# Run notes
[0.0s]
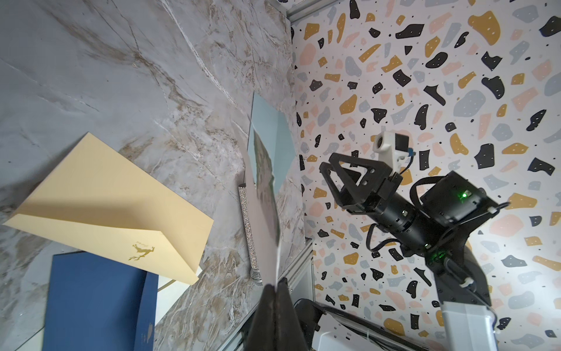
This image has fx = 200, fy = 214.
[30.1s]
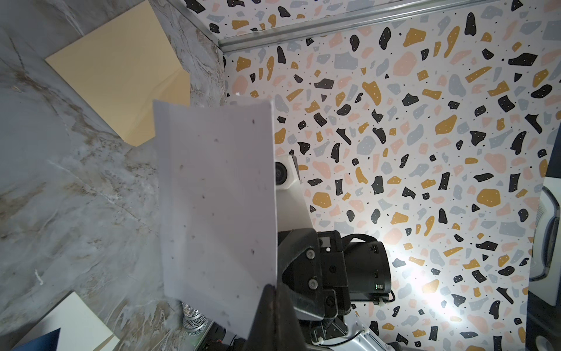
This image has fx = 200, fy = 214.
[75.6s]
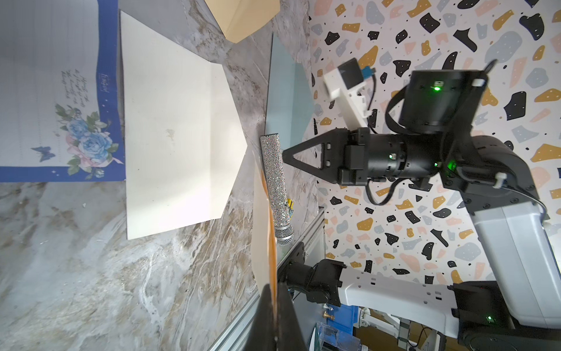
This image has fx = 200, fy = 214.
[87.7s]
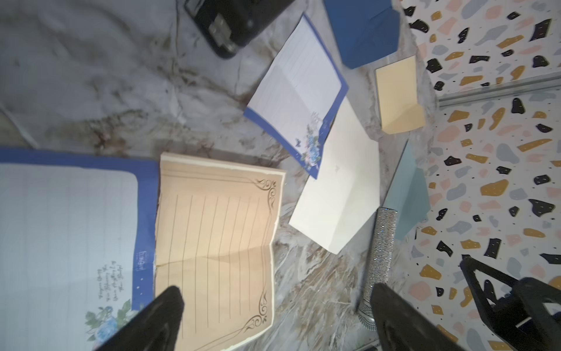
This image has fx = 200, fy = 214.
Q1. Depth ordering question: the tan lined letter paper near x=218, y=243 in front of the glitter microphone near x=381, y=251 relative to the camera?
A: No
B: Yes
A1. B: Yes

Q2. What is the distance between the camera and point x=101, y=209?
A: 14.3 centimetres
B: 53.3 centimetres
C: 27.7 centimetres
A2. A: 14.3 centimetres

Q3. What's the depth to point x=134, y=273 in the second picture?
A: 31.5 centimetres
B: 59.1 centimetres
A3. A: 31.5 centimetres

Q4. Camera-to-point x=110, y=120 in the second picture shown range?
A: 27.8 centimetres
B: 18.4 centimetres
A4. A: 27.8 centimetres

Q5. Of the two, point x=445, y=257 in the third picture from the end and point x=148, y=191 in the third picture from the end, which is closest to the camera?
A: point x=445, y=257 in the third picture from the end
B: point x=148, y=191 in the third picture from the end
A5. B: point x=148, y=191 in the third picture from the end

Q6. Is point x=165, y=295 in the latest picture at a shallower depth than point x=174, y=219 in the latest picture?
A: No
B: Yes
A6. B: Yes

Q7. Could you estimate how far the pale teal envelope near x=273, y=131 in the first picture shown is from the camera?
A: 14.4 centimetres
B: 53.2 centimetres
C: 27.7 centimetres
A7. B: 53.2 centimetres

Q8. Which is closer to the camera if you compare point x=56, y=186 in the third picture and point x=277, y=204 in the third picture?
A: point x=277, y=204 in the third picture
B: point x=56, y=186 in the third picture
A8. B: point x=56, y=186 in the third picture

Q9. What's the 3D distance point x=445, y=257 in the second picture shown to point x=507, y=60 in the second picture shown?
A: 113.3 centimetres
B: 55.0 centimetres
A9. B: 55.0 centimetres

